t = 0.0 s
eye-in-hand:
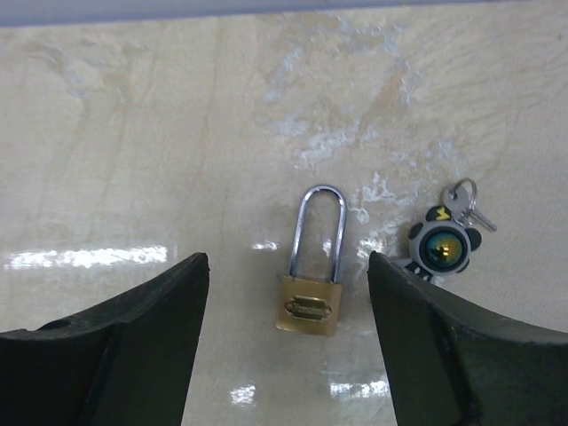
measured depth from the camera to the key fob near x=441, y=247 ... 0.16 m
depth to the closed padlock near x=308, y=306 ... 0.17 m
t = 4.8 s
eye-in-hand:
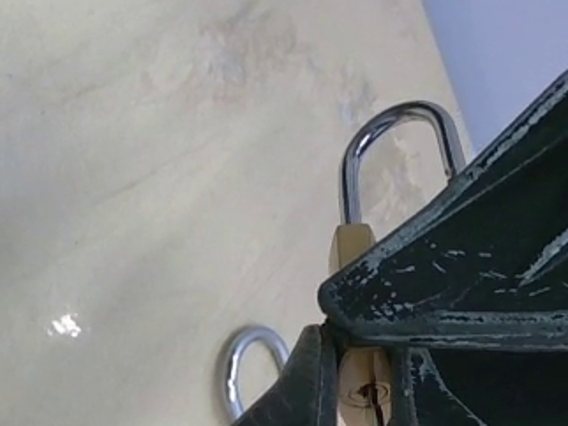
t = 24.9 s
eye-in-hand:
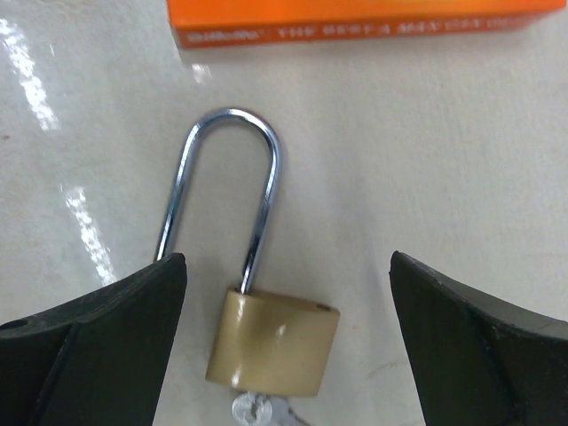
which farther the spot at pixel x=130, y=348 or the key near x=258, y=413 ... The key near x=258, y=413
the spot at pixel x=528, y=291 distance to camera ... 0.20 m
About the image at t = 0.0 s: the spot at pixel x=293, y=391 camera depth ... 0.18 m
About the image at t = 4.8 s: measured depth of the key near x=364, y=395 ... 0.12 m
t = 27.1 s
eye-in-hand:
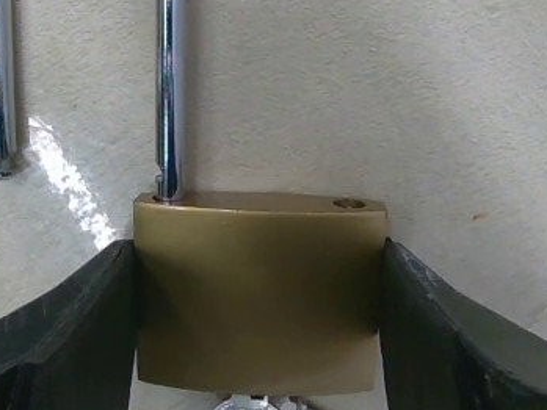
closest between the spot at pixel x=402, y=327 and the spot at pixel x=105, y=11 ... The spot at pixel x=402, y=327
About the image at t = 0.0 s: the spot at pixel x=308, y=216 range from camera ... 0.18 m
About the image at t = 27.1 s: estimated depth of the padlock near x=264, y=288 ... 0.14 m
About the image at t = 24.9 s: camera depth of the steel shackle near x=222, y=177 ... 0.16 m
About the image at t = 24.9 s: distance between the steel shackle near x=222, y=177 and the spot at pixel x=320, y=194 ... 0.05 m
